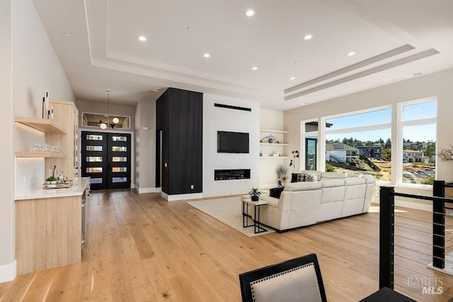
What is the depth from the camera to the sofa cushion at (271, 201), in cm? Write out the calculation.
Edges: (260, 196), (279, 204)
True size across the view ≈ 37.9 cm
Apparent size = √((279 − 260)² + (204 − 196)²) = 21 px
Focal length ≈ 230 px
Distance = focal length × true size ÷ apparent size = 230 × 37.9 ÷ 21 = 415.1 cm
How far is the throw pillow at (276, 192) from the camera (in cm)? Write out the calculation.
Edges: (269, 190), (283, 190)
True size across the view ≈ 27.3 cm
Apparent size = 283 − 269 = 14 px
Distance = focal length × true size ÷ apparent size = 230 × 27.3 ÷ 14 = 448.5 cm
